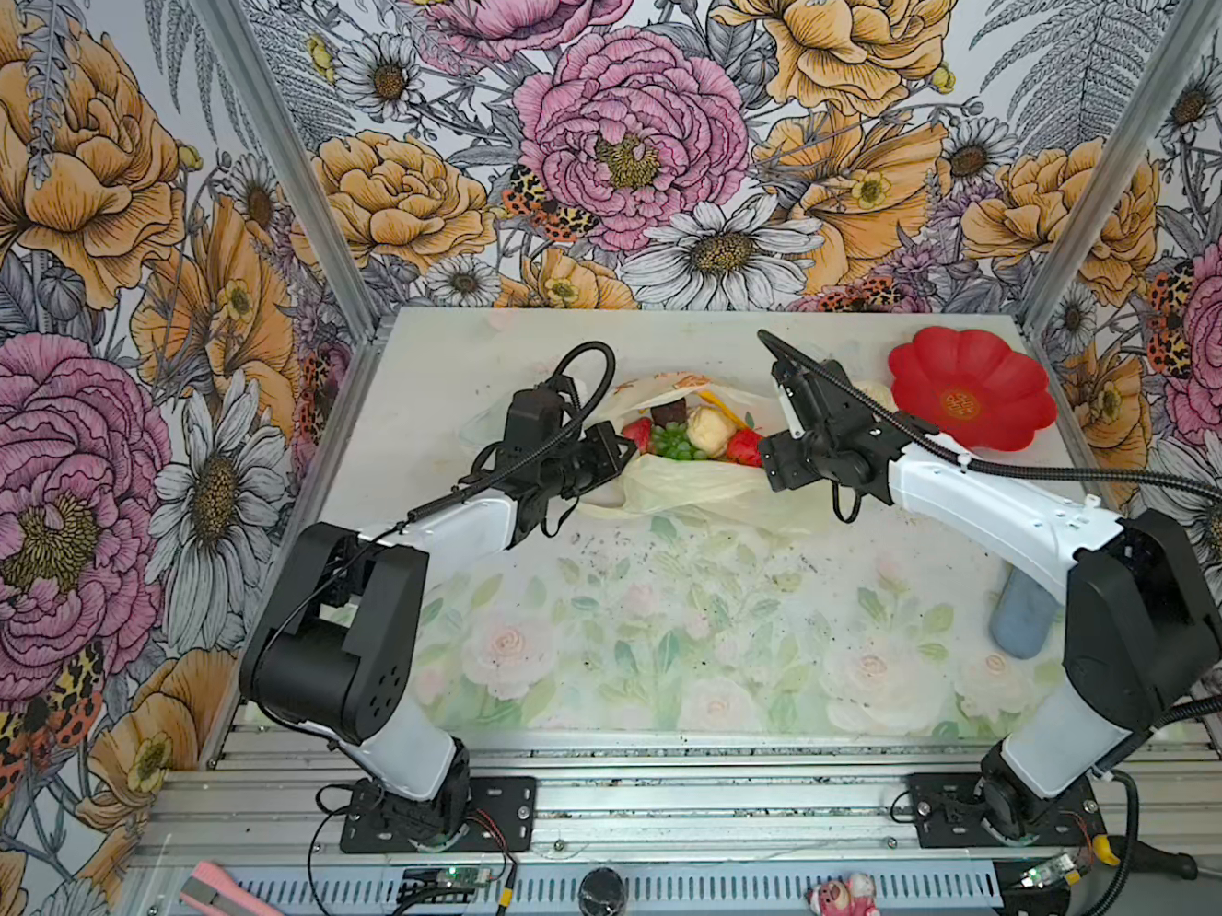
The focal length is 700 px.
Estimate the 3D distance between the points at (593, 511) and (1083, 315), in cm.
85.3
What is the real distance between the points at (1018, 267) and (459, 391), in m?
0.97
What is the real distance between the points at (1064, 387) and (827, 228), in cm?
49.8
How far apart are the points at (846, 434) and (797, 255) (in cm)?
55.3
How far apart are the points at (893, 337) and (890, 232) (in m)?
0.19
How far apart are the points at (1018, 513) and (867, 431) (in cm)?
15.8
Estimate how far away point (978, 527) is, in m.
0.56
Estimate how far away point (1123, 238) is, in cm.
104.3
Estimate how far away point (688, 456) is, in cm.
99.7
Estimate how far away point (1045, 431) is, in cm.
104.6
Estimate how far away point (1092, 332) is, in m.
1.12
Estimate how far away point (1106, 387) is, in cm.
109.0
